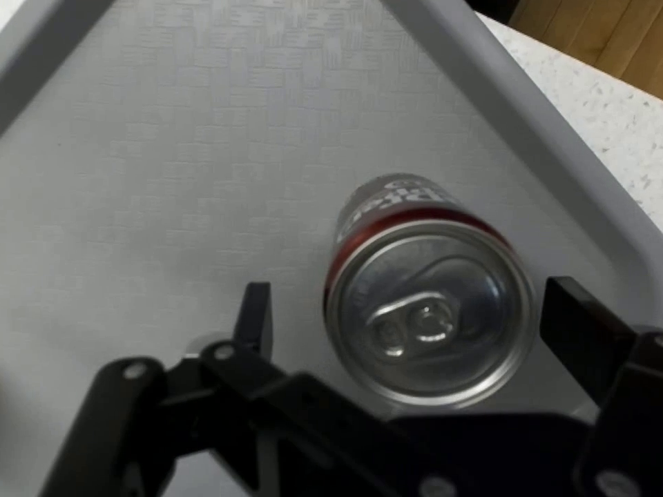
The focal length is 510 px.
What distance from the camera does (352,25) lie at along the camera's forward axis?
228mm

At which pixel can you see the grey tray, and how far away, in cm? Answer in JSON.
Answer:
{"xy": [211, 172], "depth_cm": 24.5}

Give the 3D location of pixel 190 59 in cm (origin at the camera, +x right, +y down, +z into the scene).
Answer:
(-6.6, -8.8, 23.4)

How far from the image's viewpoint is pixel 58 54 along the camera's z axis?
0.768 ft

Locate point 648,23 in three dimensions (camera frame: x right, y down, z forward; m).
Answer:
(0.576, -0.409, 0.947)

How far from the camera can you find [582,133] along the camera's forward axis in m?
0.23

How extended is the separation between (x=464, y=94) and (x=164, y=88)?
13.9cm

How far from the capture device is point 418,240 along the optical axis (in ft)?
0.48

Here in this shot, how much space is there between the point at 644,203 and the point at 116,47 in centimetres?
25.0

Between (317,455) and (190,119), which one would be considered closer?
(317,455)

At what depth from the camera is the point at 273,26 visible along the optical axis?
0.23 m

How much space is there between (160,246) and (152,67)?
3.39 inches

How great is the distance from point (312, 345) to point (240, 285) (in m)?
0.05

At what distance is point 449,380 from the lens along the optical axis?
0.15 meters

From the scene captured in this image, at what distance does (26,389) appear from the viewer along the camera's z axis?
273 millimetres

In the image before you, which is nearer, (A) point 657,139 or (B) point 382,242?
(B) point 382,242

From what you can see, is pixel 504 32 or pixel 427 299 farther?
pixel 504 32

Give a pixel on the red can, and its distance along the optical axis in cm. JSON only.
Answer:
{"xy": [429, 310], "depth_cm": 14.9}

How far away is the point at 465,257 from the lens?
146mm
